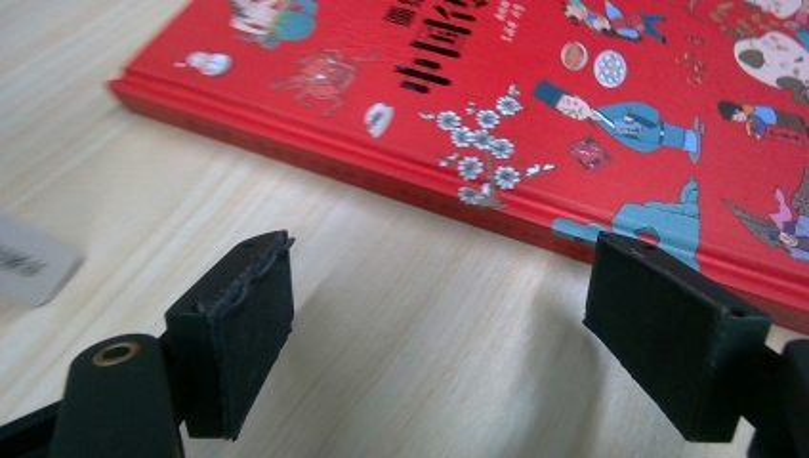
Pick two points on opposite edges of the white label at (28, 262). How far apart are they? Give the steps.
True size ≈ 1.9 cm
Endpoints: (9, 300), (43, 234)
Apparent size = √((43 − 9)² + (300 − 234)²) = 74 px
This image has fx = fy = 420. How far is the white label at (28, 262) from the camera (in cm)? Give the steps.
Depth = focal length × true size ÷ apparent size = 420 × 1.9 ÷ 74 = 10.8 cm
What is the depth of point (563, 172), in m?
0.12
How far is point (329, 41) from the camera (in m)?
0.14
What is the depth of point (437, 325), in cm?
10.6
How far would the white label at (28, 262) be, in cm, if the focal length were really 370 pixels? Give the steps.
Depth = focal length × true size ÷ apparent size = 370 × 1.9 ÷ 74 = 9.5 cm
